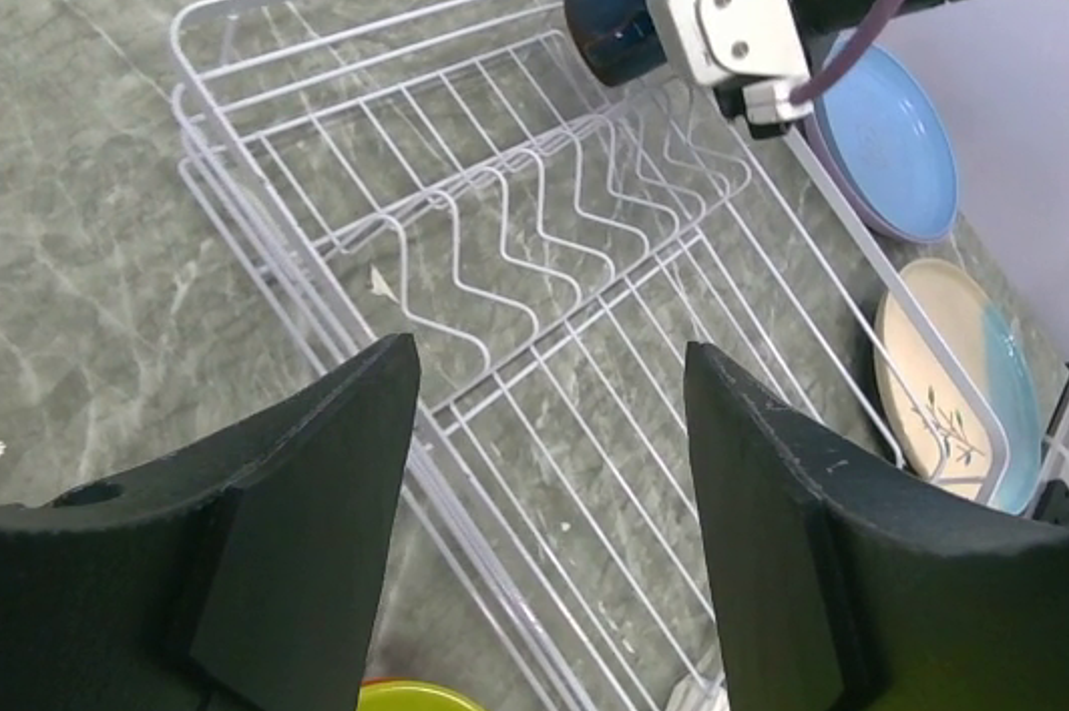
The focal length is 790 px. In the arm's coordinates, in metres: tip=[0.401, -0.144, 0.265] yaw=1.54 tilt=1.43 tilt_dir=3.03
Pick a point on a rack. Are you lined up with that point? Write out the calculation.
Rack: pixel (410, 159)
Going straight down, the gripper lands at: (264, 553)
Gap right in the image ≈ 0.034 m
Gap up in the image ≈ 0.221 m
Image right, in the arm's axes = (cos(yaw), sin(yaw)) = (cos(1.54), sin(1.54)) = (0.031, 1.000)
Image up, in the arm's axes = (-sin(yaw), cos(yaw)) = (-1.000, 0.031)
Move = gap right × image right + gap up × image up = 0.034 × (0.031, 1.000) + 0.221 × (-1.000, 0.031) = (-0.220, 0.041) m
New position = tip + move = (0.401, -0.144) + (-0.220, 0.041) = (0.181, -0.103) m
Distance to move = √((-0.220)² + 0.041²) = 0.224 m
Lined up (within 0.02 m)? 0.224 ≥ 0.02, so no
